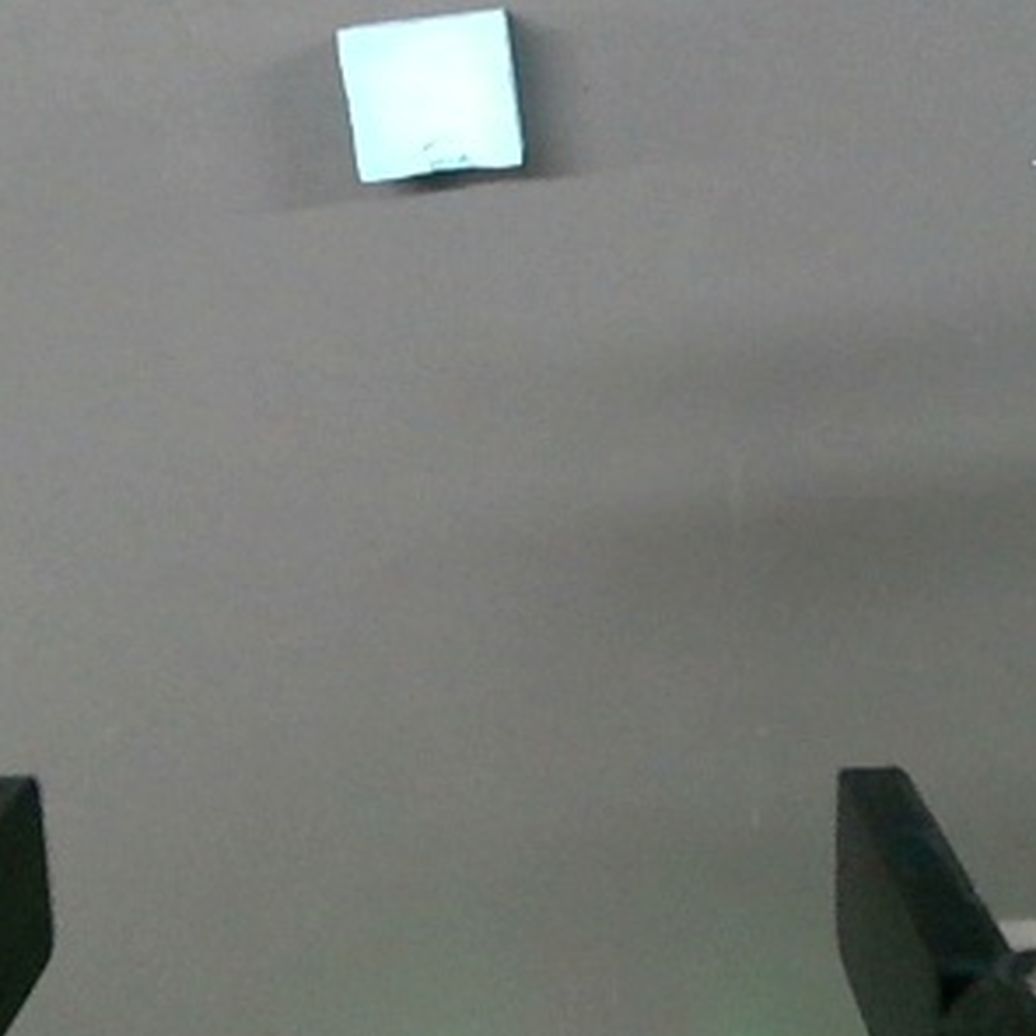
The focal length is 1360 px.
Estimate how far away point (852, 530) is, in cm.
60.7
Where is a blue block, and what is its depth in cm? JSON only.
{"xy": [425, 78], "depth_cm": 50.5}
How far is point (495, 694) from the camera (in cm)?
62.5
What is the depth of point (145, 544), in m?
0.608
